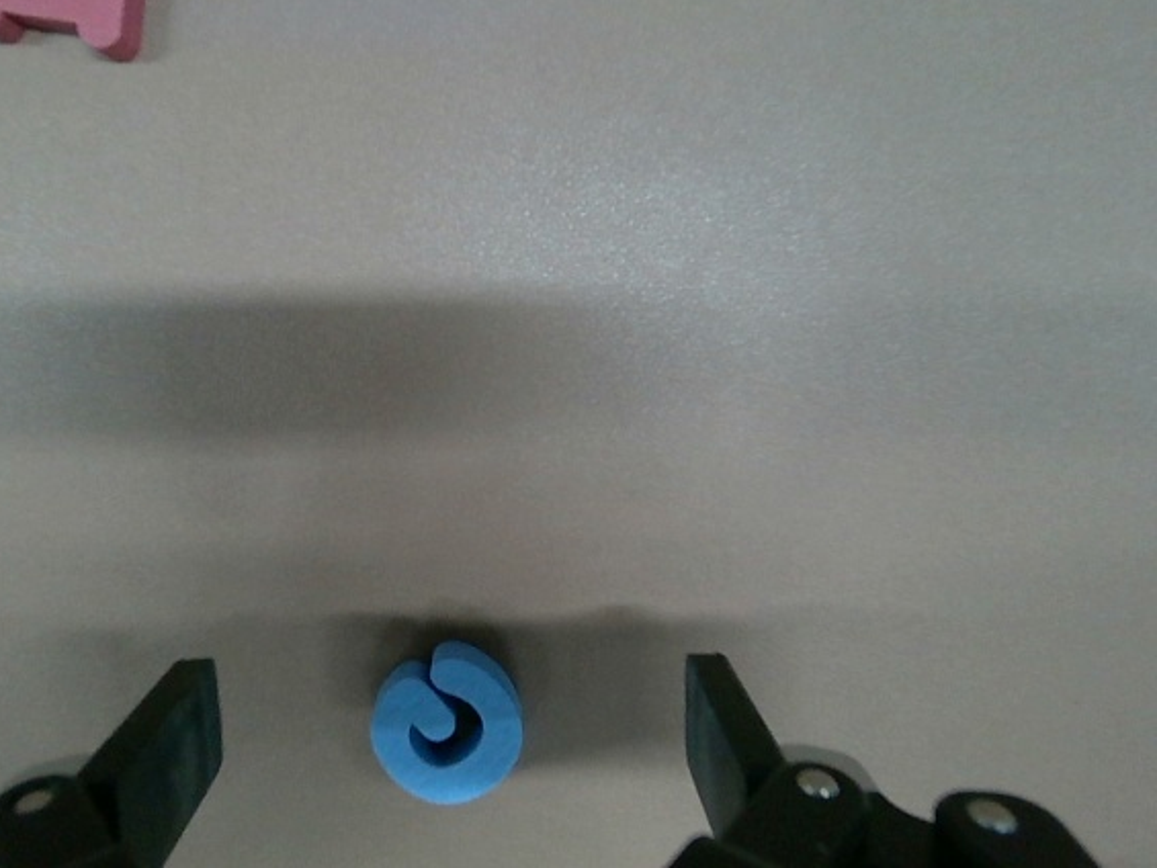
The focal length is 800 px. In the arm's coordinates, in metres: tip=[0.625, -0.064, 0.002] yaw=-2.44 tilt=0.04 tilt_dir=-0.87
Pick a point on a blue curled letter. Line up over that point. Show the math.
Blue curled letter: pixel (443, 721)
Going straight down, the gripper lands at: (454, 665)
Gap right in the picture ≈ -0.003 m
Gap up in the picture ≈ -0.012 m
Picture right, in the arm's axes = (cos(yaw), sin(yaw)) = (cos(-2.44), sin(-2.44)) = (-0.764, -0.645)
Picture up, in the arm's axes = (-sin(yaw), cos(yaw)) = (0.645, -0.764)
Move = gap right × picture right + gap up × picture up = -0.003 × (-0.764, -0.645) + (-0.012) × (0.645, -0.764) = (-0.005, 0.011) m
Goal = tip + move = (0.625, -0.064) + (-0.005, 0.011) = (0.620, -0.053) m
Length of the move = √((-0.005)² + 0.011²) = 0.012 m
Already lined up (within 0.02 m)? 0.012 < 0.02, so yes
